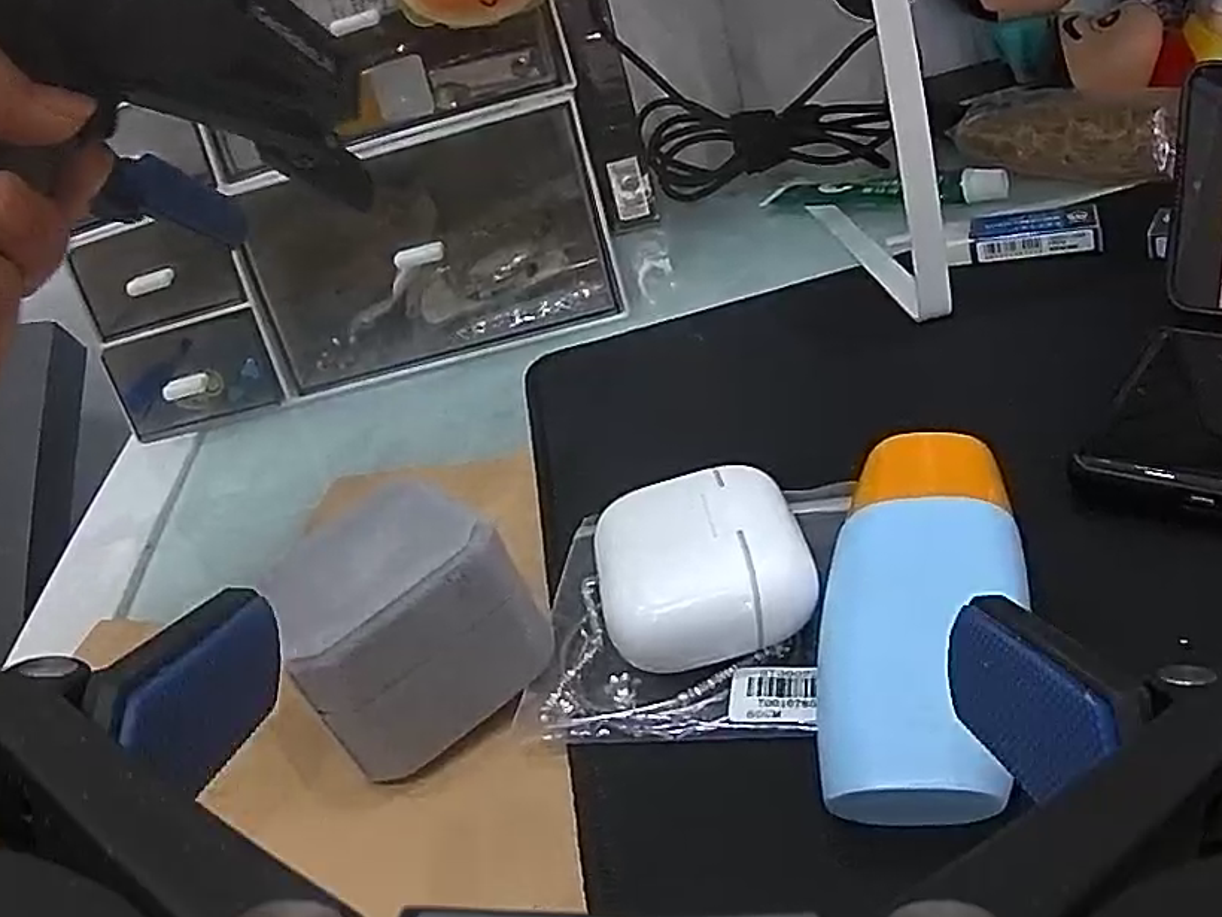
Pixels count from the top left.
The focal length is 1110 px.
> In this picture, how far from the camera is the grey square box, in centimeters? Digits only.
20.9
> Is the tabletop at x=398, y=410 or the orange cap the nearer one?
orange cap
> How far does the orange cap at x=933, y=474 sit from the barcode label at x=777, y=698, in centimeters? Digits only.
6.0
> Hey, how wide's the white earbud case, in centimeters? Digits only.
4.3
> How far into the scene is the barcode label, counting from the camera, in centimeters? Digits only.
20.5
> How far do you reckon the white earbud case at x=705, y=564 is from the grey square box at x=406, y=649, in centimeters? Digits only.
6.2
